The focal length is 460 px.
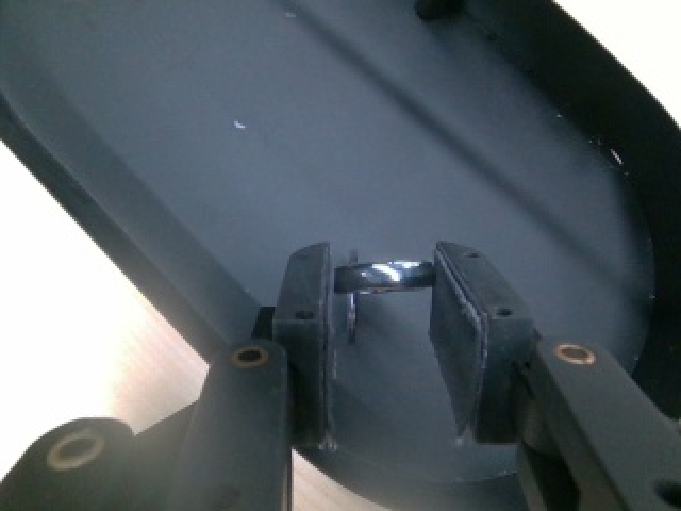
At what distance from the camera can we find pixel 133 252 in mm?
163

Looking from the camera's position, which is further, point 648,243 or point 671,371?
point 648,243

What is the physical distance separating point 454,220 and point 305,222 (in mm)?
54

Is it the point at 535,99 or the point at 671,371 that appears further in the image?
the point at 535,99

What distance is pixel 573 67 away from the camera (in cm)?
15.9

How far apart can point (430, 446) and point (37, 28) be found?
0.209m

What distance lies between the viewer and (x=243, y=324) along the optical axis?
160 millimetres

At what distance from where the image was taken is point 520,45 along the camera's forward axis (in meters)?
0.169

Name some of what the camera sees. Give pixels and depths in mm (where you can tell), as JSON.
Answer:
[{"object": "black oval tray", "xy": [156, 128], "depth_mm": 169}, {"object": "small shiny metal ring", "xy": [381, 277]}]

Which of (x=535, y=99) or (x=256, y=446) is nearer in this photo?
(x=256, y=446)

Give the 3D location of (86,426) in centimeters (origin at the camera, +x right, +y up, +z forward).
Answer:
(-3.4, -2.3, 6.1)

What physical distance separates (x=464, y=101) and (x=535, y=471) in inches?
5.46

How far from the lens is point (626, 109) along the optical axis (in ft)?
0.502

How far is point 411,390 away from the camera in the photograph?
158 mm

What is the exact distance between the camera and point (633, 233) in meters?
0.166

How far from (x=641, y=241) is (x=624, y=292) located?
0.020 metres

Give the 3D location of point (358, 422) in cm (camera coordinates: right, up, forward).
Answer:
(0.6, -5.7, 15.7)

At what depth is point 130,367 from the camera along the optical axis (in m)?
0.158
